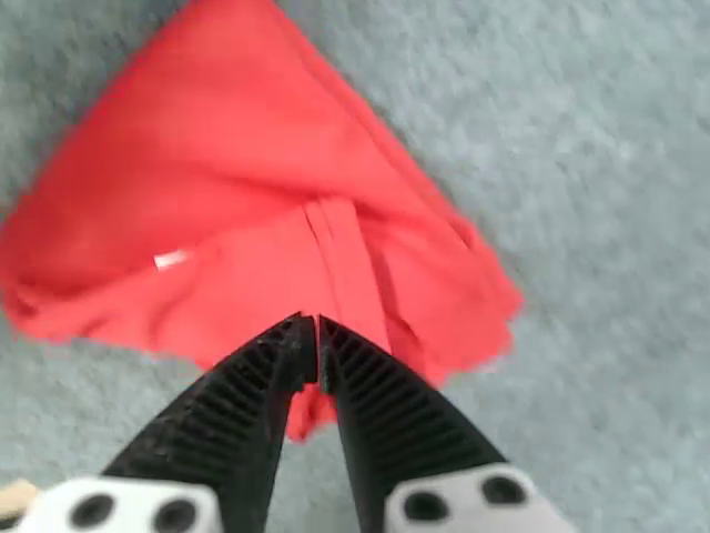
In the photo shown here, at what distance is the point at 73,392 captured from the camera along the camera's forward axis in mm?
238

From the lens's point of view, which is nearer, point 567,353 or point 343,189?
point 343,189

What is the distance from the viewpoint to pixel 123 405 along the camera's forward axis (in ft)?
0.79

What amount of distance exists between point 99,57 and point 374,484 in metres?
0.18

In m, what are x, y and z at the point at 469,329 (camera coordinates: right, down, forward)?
(0.054, 0.031, 0.225)

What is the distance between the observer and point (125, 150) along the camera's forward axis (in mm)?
187

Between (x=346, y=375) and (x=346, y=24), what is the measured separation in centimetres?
13.7

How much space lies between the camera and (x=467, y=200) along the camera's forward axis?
213 mm

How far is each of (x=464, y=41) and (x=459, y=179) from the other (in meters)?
0.05

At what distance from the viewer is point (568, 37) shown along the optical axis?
0.633ft

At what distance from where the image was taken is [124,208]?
7.42 inches

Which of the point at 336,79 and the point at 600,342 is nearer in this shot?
the point at 336,79

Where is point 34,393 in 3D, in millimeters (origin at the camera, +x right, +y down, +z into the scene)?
(-147, 63, 237)

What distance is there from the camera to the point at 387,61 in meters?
0.19

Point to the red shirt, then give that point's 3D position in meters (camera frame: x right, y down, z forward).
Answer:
(222,201), at (-0.048, -0.022, 0.192)

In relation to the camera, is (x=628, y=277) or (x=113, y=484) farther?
(x=628, y=277)

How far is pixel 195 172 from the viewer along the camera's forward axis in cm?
18.9

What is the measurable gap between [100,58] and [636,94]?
208 mm
